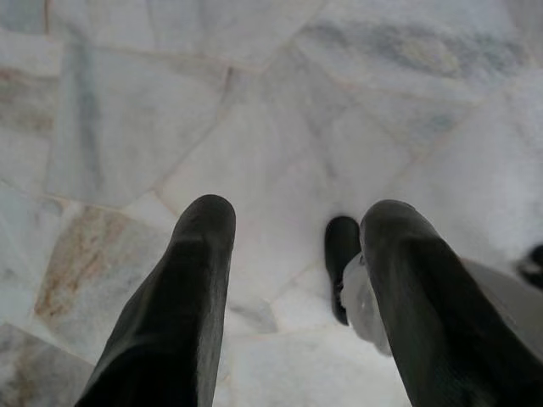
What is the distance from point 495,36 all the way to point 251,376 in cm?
76.1

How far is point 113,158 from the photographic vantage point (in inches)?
26.74

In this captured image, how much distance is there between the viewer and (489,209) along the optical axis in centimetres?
60.8

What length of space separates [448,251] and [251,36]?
65.6 centimetres

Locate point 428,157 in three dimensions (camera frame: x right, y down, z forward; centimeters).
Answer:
(27.2, -8.3, 61.3)

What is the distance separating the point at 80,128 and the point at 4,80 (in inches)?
7.74

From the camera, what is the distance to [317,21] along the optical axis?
24.59 inches

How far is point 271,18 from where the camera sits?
63.3cm

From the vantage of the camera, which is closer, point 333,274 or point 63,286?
point 333,274

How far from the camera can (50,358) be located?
28.17 inches

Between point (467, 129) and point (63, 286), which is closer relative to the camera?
point (467, 129)

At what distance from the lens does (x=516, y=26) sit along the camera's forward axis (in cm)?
59.2

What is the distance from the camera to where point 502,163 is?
0.602 meters

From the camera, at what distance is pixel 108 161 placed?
681 millimetres

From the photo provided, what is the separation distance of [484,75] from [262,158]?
41.7 centimetres

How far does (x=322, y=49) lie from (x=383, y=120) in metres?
0.171

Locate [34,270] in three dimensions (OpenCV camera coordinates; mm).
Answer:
(-499, 139, 709)

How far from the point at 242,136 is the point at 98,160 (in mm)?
294

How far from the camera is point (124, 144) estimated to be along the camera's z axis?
0.675m

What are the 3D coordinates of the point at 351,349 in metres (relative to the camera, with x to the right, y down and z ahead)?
(0.143, 0.272, 0.642)
